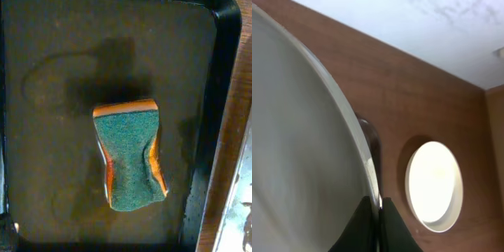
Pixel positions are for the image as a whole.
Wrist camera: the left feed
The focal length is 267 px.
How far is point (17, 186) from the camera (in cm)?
25.3
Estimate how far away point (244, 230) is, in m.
0.306
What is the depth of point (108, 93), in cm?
24.1
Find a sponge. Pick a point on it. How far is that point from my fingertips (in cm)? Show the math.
Where the fingertips would meet: at (146, 226), depth ≈ 9.5 cm
Sponge: at (130, 156), depth ≈ 22.8 cm
Forward = object depth - fingertip depth = 22.8 - 9.5 = 13.3 cm
Right of the fingertips ≈ -1.5 cm
Down from the fingertips ≈ -1.4 cm
Total distance = √(forward² + right² + down²) = √(13.3² + (-1.5)² + (-1.4)²) = 13.5 cm
